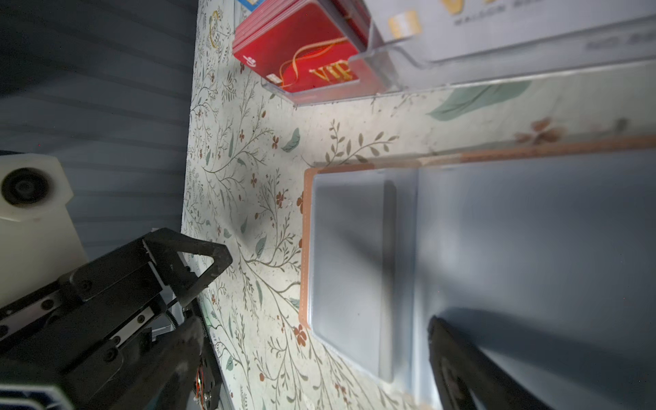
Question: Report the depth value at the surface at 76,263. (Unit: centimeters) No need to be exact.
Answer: 17 centimeters

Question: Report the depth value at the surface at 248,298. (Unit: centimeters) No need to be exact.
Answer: 25 centimeters

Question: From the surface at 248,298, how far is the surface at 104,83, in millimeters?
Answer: 506 millimeters

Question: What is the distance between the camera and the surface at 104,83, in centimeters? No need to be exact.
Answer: 45 centimeters

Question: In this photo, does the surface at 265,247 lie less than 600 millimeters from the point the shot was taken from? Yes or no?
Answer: Yes

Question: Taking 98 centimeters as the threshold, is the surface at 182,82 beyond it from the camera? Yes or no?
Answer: No

